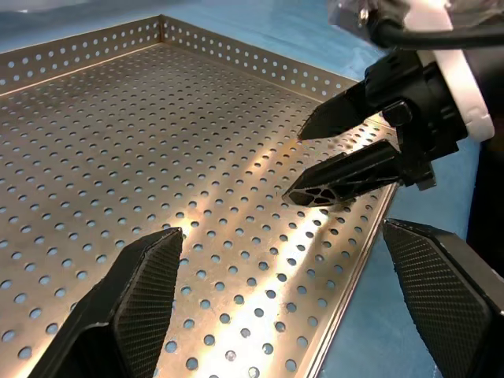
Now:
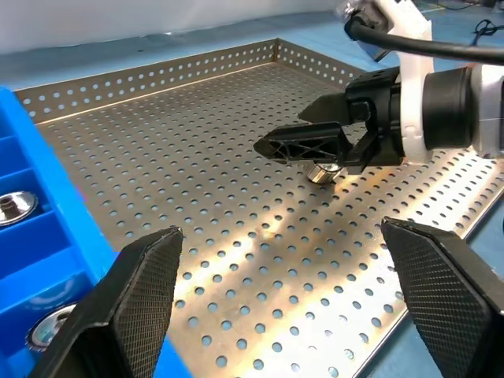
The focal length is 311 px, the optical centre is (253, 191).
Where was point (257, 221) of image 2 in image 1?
hidden
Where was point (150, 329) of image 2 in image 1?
on the gripper
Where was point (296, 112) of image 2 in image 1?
[193, 101]
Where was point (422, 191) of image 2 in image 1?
hidden
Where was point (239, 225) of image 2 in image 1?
hidden
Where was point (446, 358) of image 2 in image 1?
on the gripper
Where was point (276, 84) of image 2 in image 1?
[167, 69]
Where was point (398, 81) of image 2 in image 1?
moved
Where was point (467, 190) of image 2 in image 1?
hidden
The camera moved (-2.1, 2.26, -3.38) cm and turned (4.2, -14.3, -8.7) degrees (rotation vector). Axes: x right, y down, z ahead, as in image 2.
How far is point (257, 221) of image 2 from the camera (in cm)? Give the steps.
In image 1: hidden, so can't triangulate
Depth by eye ≈ 24.8 cm
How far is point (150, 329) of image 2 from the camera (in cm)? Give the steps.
In image 1: it moves with the camera, so can't triangulate
Depth by eye ≈ 7.4 cm
